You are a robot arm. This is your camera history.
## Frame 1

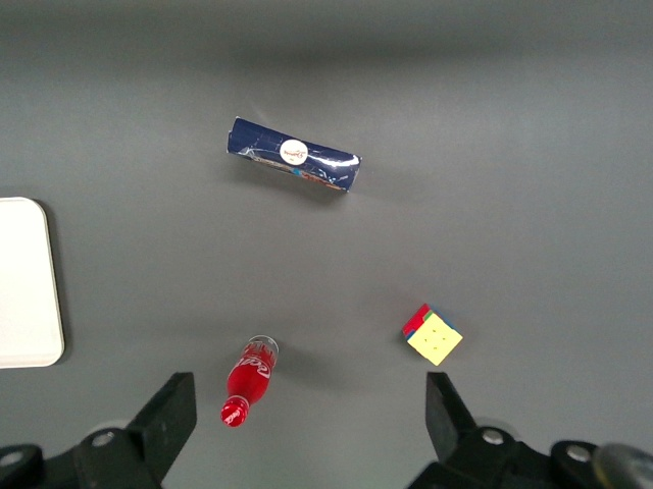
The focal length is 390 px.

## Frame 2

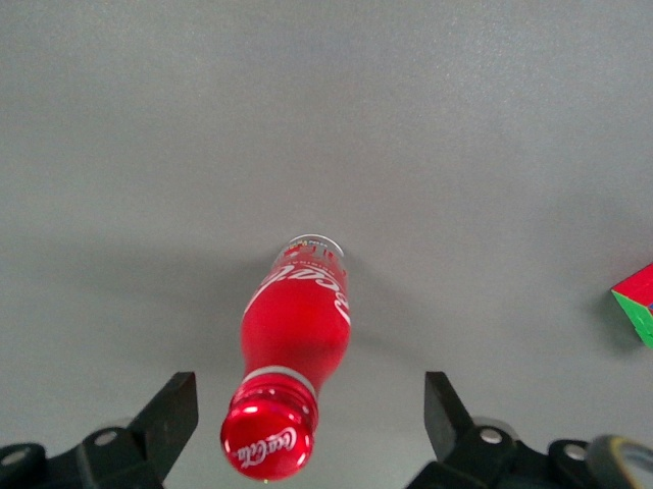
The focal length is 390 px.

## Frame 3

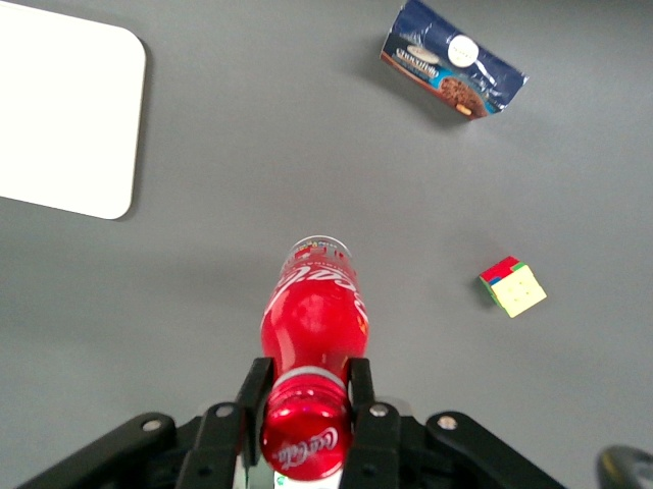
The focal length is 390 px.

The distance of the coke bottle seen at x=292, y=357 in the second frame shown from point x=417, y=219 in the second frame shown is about one hundred sixty-seven millimetres.
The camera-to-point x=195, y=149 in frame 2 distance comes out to two hundred seventy-six millimetres.
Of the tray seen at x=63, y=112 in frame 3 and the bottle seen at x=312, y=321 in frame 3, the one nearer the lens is the bottle.
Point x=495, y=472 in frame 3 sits eighty-three millimetres from the camera.
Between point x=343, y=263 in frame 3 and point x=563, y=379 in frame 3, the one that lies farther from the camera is point x=563, y=379 in frame 3.
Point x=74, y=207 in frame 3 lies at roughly five hundred eighty-seven millimetres from the camera.
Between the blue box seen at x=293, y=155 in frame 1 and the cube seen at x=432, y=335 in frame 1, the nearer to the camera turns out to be the blue box.
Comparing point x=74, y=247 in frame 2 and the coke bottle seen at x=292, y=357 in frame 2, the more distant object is point x=74, y=247 in frame 2.
